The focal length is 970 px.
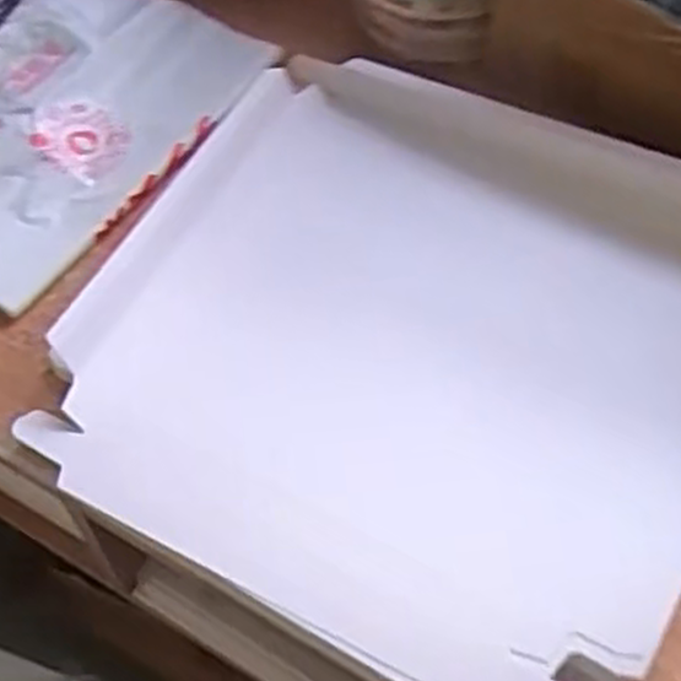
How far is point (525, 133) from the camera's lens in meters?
0.67

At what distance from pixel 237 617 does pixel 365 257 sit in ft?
0.86

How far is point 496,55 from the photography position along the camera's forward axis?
2.442 feet

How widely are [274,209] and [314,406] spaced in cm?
14.3

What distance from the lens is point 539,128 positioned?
665 millimetres

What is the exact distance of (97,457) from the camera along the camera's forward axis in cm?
57.4

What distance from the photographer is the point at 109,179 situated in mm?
689

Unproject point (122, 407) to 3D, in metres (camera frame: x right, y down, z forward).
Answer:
(-0.135, 0.042, 0.590)

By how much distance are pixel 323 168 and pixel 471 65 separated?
16.5cm

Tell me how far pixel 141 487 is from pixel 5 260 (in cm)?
19.4

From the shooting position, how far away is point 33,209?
67.1 cm

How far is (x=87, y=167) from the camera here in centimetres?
69.6

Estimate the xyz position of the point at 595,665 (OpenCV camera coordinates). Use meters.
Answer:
(0.131, 0.168, 0.505)

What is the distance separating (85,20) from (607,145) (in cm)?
39.5

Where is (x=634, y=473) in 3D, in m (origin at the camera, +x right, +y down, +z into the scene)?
(0.168, 0.077, 0.569)

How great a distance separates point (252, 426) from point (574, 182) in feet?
0.86

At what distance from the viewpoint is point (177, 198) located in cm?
65.2

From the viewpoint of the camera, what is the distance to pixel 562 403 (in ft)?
1.95
